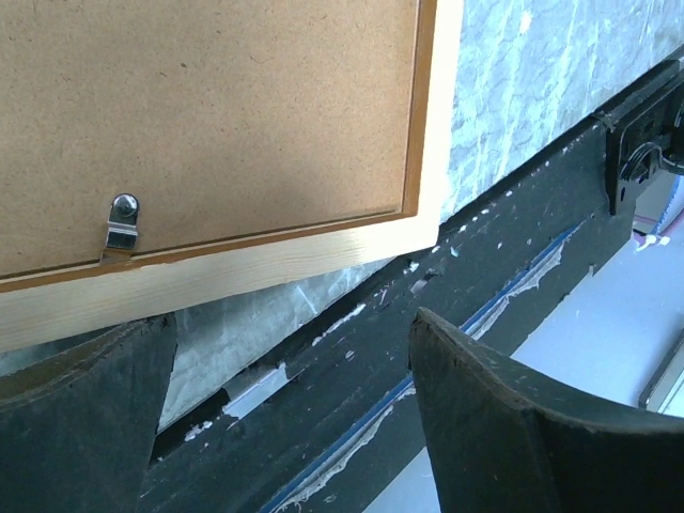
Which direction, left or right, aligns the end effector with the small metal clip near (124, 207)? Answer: For the small metal clip near (124, 207), it's left.
